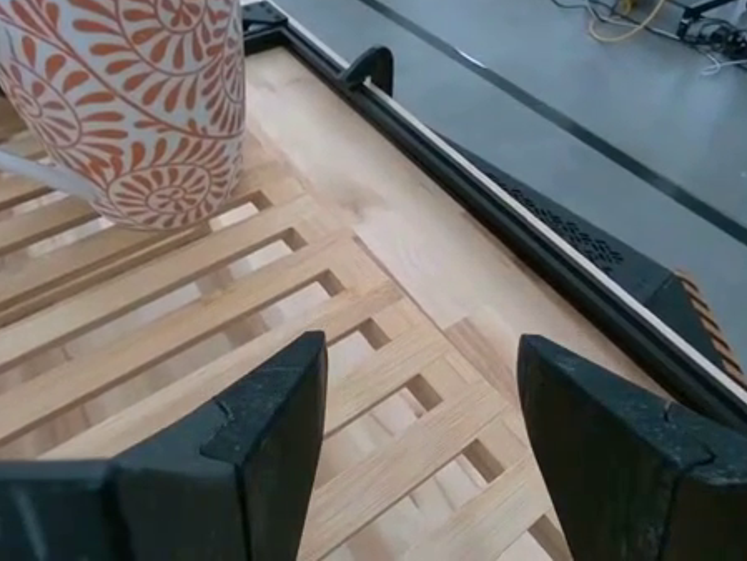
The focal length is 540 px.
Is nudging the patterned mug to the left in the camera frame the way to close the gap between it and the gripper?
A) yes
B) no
B) no
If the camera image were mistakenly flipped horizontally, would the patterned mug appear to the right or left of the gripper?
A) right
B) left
A) right
